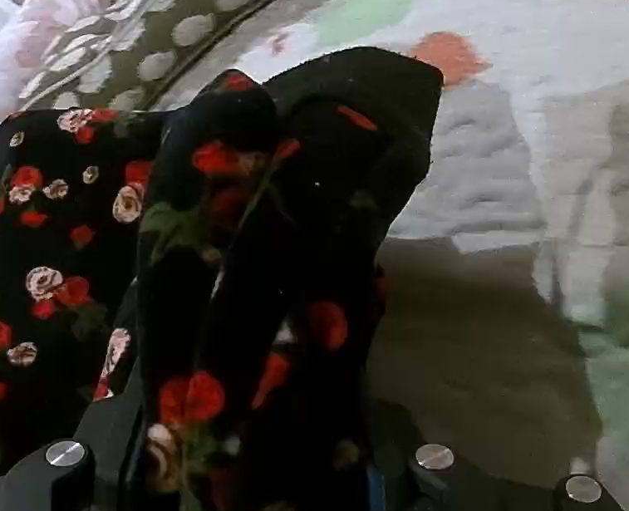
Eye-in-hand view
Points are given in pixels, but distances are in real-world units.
The vector from the spot at column 390, row 233 to the spot at column 77, row 66 has a length of 39.0 centimeters.
The distance separating the spot at column 305, row 27 and the spot at column 531, row 405 is roughly 32.8 centimeters.
Relative to the camera, the spot at column 531, row 405 sits at a depth of 16.3 centimeters.
Relative to the camera, the spot at column 77, row 66 sits at a depth of 45.1 centimeters.
Between the spot at column 606, row 409 and the spot at column 418, row 237, the one lying at greater depth is the spot at column 418, row 237.
